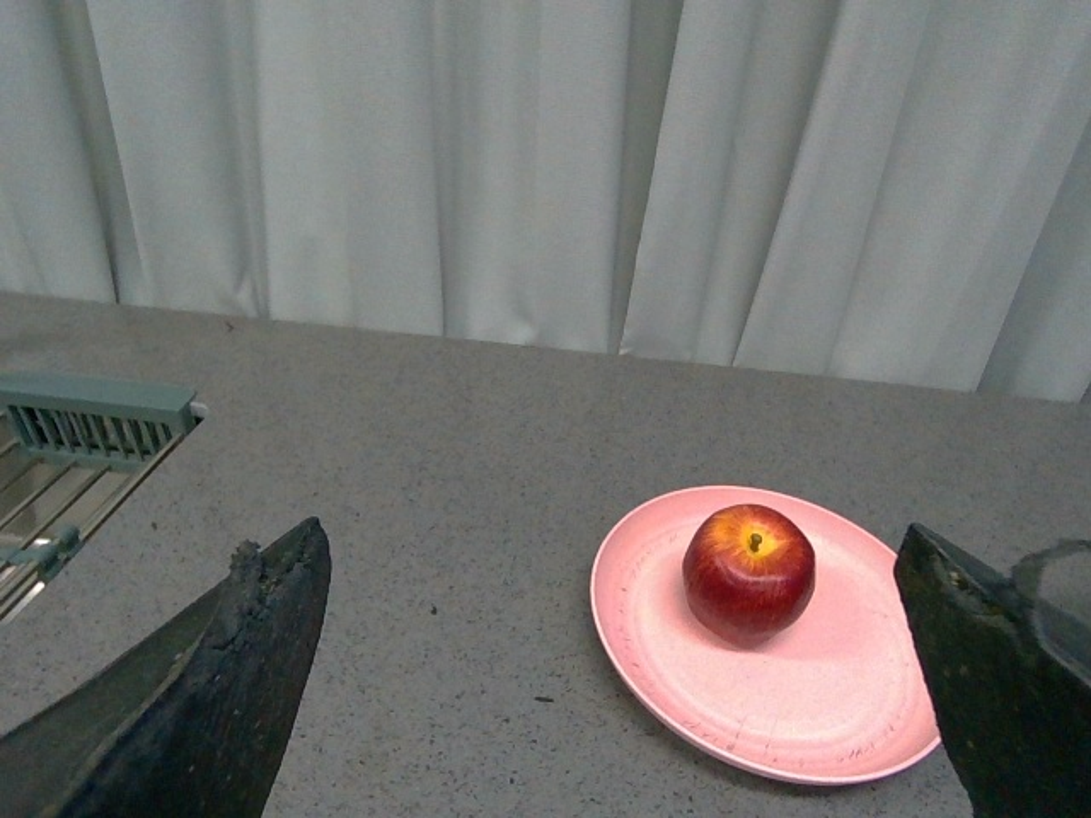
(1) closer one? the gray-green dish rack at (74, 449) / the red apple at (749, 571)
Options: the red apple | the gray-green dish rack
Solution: the red apple
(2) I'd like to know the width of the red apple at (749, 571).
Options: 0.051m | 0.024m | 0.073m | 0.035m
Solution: 0.073m
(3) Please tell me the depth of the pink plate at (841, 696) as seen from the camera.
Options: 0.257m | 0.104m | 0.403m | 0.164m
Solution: 0.403m
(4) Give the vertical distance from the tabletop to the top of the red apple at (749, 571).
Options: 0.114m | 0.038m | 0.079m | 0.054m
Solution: 0.079m
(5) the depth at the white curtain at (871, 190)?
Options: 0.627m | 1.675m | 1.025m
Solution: 0.627m
